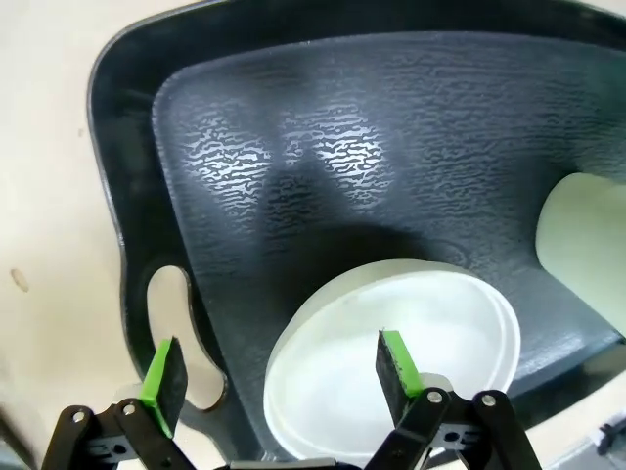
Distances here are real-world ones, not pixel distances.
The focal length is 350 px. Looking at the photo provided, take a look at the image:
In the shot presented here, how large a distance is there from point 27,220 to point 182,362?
0.118m

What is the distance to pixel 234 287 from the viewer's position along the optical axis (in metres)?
0.170

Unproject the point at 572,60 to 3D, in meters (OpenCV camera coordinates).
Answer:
(0.156, -0.106, 0.144)

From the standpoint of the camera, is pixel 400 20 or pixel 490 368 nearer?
pixel 400 20

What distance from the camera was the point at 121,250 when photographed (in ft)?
0.439

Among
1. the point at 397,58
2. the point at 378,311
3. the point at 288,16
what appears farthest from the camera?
the point at 378,311

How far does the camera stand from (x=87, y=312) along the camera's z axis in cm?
17.2

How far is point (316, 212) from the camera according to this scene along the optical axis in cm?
16.1

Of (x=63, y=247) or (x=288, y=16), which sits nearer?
(x=288, y=16)

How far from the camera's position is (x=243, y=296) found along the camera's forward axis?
6.78 inches

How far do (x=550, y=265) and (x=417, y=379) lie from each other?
12.6cm

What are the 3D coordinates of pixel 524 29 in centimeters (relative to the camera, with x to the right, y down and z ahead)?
(11.3, -11.0, 13.5)

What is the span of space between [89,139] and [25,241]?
7.2 centimetres

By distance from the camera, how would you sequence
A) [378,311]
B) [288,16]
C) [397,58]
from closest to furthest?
[288,16], [397,58], [378,311]

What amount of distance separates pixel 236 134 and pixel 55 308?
145 mm

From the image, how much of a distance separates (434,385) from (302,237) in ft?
0.292

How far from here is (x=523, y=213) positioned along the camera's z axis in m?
0.173

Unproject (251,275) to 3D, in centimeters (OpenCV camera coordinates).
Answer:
(-2.6, 1.6, 16.9)

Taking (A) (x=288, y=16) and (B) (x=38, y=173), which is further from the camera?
(B) (x=38, y=173)

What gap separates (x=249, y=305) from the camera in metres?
0.174

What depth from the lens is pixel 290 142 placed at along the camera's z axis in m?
0.150

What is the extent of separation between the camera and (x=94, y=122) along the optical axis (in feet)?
0.379

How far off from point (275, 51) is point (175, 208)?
0.271ft
